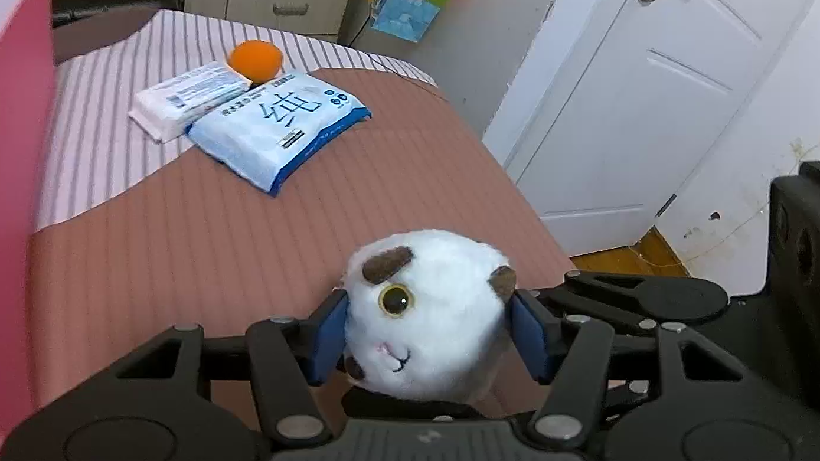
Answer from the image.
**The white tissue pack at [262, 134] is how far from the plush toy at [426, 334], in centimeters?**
Approximately 19.4 centimeters.

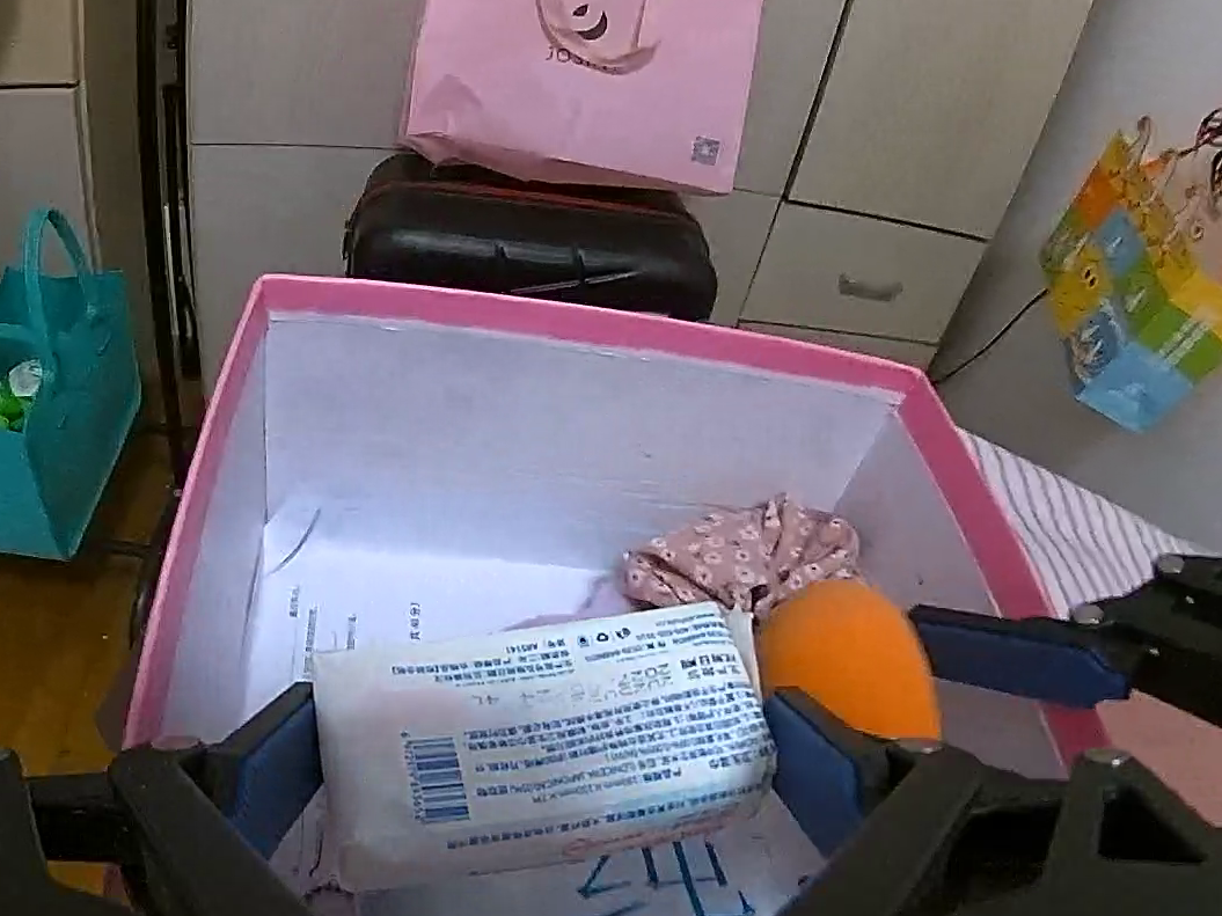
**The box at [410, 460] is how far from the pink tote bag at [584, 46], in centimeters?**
Approximately 59.8 centimeters.

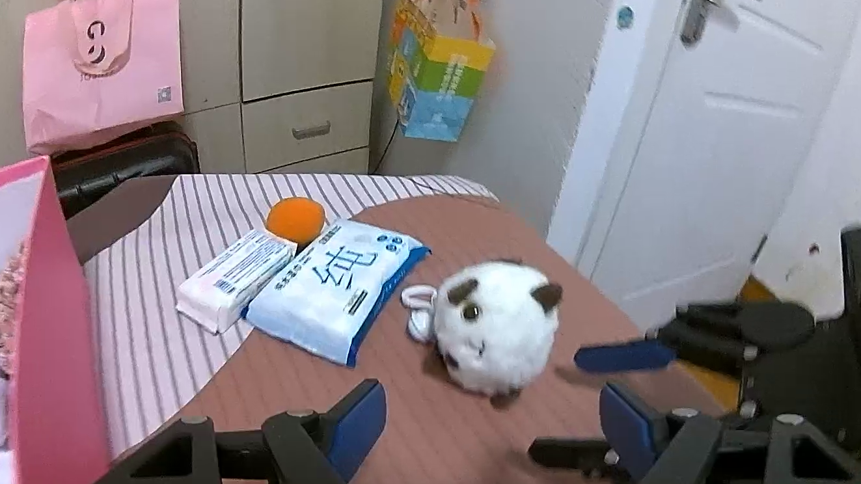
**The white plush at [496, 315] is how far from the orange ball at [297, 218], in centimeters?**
Approximately 17.3 centimeters.

